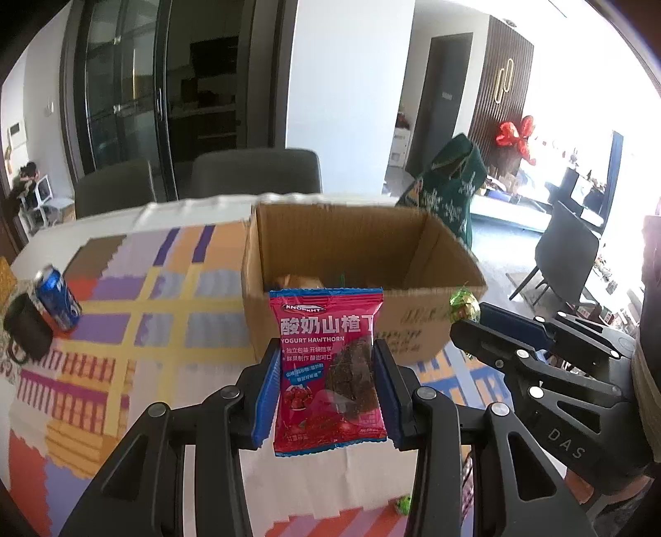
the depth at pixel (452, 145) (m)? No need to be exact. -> 0.37 m
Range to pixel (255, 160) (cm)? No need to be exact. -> 61 cm
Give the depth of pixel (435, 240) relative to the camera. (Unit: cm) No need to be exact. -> 31 cm
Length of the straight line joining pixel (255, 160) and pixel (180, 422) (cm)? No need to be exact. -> 68 cm
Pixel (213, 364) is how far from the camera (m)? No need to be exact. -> 0.28 m
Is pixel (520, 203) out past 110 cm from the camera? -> yep
